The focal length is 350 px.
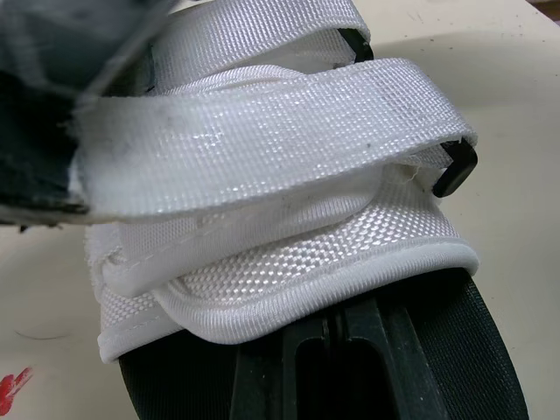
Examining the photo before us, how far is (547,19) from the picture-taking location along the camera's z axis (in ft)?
0.69

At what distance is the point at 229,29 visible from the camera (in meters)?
0.07

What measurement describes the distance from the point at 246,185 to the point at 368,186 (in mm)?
24

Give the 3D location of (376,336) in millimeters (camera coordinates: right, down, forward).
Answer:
(16, 21, 56)

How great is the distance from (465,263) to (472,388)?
1.00 inches

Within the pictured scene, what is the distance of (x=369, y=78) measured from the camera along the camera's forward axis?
0.213 feet

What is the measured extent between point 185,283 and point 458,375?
0.06 meters

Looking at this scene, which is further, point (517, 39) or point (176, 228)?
point (517, 39)

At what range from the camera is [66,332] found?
0.11 m

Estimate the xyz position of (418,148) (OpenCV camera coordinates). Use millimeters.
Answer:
(25, -11, 63)

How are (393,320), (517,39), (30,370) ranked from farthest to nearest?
(517,39)
(30,370)
(393,320)

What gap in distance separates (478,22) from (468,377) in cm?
23.3

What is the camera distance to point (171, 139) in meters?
0.05

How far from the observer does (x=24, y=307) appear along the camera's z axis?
0.12 m

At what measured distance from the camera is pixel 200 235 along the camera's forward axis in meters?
0.06

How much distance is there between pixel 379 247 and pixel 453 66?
17.0 cm

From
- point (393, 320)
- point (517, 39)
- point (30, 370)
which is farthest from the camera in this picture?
point (517, 39)

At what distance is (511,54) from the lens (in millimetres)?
189

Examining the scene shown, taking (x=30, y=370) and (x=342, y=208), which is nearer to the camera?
(x=342, y=208)

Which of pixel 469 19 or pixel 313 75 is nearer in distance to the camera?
pixel 313 75

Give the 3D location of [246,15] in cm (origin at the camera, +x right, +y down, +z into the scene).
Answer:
(-0.8, -4.3, 7.6)

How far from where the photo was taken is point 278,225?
5.9cm
